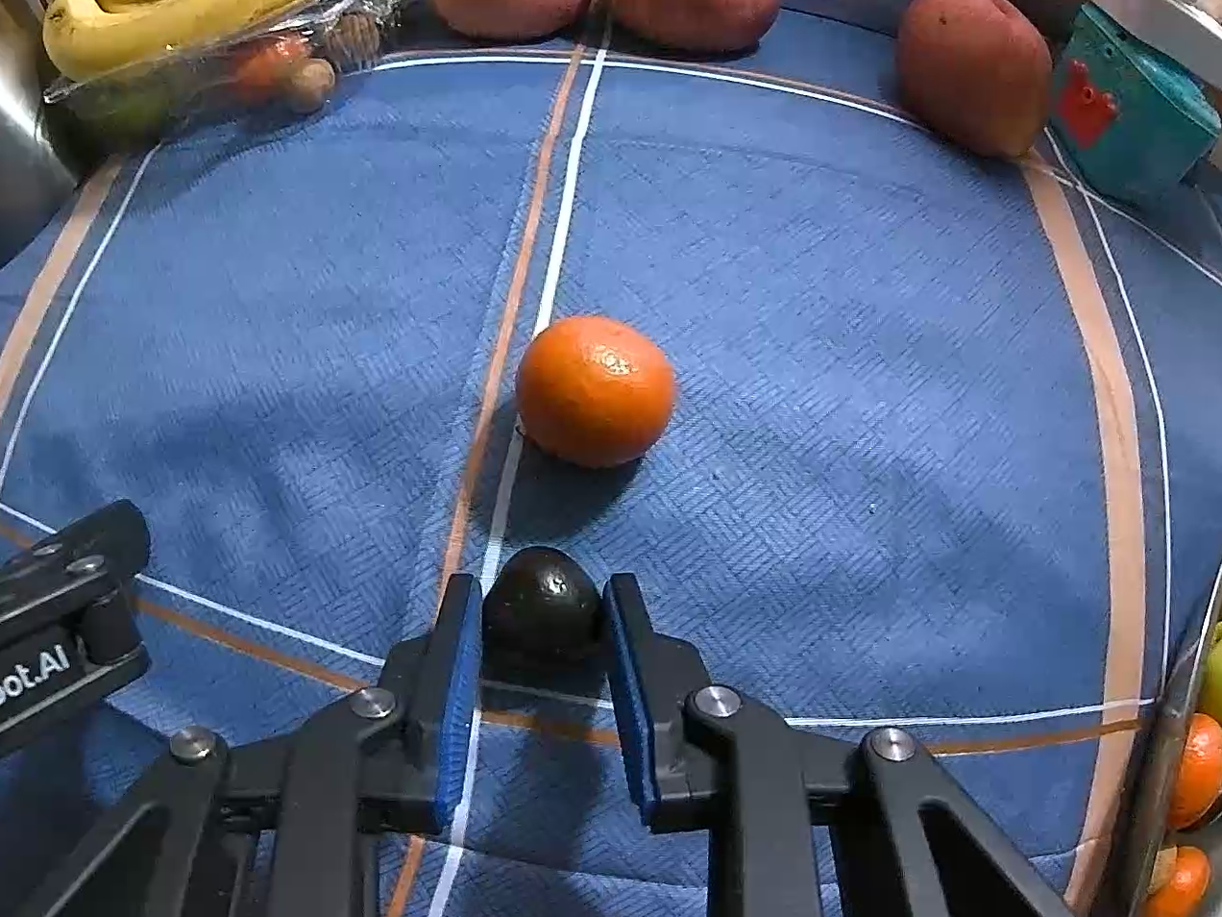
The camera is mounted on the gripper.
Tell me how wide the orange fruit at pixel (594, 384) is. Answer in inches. 1.4in
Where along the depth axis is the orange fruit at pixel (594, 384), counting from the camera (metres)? 0.123m
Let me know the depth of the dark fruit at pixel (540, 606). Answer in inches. 4.7in
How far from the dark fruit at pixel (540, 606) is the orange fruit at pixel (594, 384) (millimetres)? 48mm
